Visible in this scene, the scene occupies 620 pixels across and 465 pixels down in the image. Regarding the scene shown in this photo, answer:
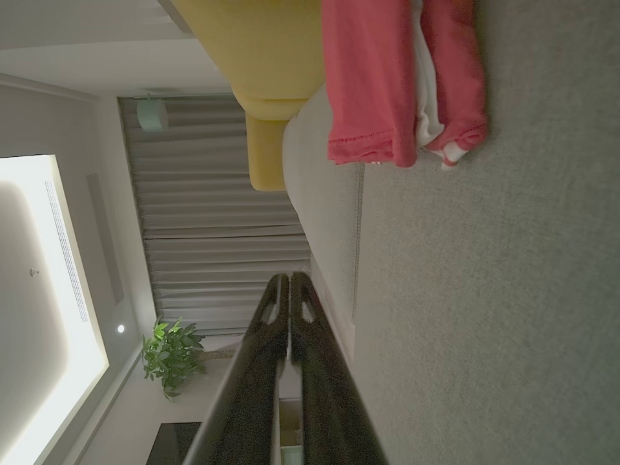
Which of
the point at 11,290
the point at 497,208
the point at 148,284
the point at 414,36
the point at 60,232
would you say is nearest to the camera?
the point at 497,208

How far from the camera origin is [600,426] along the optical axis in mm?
112

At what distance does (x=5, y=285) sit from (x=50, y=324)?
609mm

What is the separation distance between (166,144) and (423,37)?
3.804 m

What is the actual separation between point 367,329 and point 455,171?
0.743 feet

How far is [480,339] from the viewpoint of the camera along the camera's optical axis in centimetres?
17.2

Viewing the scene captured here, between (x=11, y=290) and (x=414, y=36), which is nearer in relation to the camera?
(x=414, y=36)

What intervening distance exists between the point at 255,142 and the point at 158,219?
1.741 metres

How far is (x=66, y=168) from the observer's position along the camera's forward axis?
110.34 inches

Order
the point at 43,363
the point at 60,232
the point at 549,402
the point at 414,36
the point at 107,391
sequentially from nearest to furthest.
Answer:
the point at 549,402 → the point at 414,36 → the point at 43,363 → the point at 60,232 → the point at 107,391

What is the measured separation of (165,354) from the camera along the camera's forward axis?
3130 mm

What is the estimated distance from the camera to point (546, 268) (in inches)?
5.35

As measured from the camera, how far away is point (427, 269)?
22.4 cm

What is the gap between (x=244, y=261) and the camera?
393.2cm

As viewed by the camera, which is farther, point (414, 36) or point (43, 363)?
point (43, 363)

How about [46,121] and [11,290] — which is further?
[46,121]

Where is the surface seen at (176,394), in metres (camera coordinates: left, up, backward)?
(1.382, -1.679, -3.085)

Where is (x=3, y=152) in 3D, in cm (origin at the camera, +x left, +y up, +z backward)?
(216.2, 57.3, -208.8)

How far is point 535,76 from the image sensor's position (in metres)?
0.141

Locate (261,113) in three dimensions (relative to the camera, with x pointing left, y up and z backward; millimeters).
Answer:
(302, 738, -2027)

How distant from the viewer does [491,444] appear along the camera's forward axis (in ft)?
0.534

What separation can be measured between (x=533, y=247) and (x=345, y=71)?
0.173 metres

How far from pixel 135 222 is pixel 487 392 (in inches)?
159.42
